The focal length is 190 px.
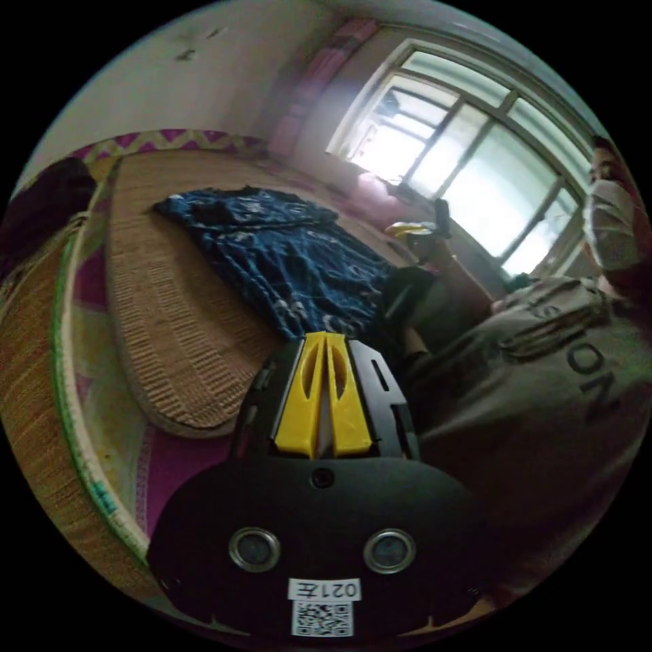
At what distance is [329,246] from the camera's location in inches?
23.47

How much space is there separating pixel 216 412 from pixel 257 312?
183 millimetres

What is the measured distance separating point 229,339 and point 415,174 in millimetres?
2108

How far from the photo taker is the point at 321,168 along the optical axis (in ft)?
5.142

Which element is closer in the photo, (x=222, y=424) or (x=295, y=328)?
(x=222, y=424)

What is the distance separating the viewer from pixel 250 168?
3.365 ft

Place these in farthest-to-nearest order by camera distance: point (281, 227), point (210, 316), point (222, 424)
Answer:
point (281, 227)
point (210, 316)
point (222, 424)

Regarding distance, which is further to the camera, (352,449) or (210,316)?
(210,316)

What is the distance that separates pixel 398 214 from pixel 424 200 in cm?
46.5

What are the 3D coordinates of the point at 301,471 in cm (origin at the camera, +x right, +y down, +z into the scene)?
(-0.9, 4.2, 4.8)

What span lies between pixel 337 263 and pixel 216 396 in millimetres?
481

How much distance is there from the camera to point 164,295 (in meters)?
0.250

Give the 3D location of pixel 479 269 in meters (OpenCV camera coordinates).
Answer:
(1.345, -0.571, 1.360)

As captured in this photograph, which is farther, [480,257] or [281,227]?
[480,257]

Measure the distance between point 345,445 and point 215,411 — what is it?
0.683 feet

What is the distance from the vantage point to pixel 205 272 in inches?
12.70

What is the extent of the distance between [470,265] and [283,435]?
1950mm

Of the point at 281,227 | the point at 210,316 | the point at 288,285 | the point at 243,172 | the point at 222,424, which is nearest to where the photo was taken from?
the point at 222,424

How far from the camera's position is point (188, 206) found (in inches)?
15.27

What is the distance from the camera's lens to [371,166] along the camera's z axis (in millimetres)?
1502

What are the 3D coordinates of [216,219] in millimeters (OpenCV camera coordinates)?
(-308, -311, 413)

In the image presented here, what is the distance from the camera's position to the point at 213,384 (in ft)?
0.715

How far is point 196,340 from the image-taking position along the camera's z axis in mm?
241
